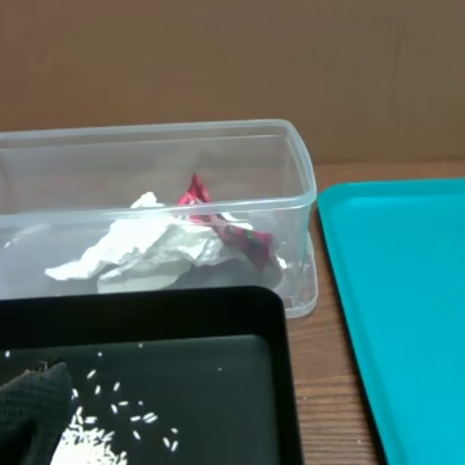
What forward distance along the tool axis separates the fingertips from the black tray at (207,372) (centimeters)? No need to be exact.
Roughly 16 cm ahead of the tips.
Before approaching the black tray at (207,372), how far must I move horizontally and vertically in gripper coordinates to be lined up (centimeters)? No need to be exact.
Move 5 cm to the left and 15 cm down.
